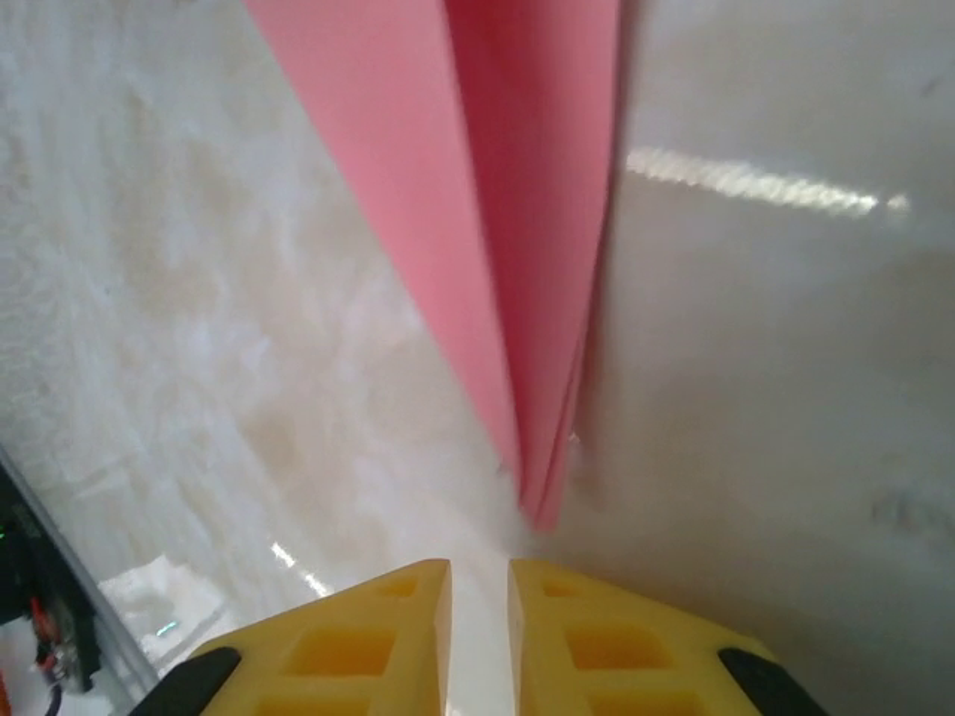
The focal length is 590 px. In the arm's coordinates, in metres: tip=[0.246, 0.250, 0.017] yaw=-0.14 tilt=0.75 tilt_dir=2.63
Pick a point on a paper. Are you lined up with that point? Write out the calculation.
Paper: at (463, 115)
Going straight down, the gripper lands at: (514, 564)
Gap right in the image: about -0.006 m
Gap up in the image: about 0.072 m
Image right, in the arm's axes = (cos(yaw), sin(yaw)) = (cos(-0.14), sin(-0.14)) = (0.990, -0.140)
Image up, in the arm's axes = (-sin(yaw), cos(yaw)) = (0.140, 0.990)
Move = gap right * image right + gap up * image up = -0.006 * (0.990, -0.140) + 0.072 * (0.140, 0.990) = (0.004, 0.072) m
Target = tip + move = (0.246, 0.250) + (0.004, 0.072) = (0.250, 0.322) m
Length of the move = sqrt(0.004^2 + 0.072^2) = 0.072 m
Lined up (within 0.02 m)? 0.072 >= 0.02, so no
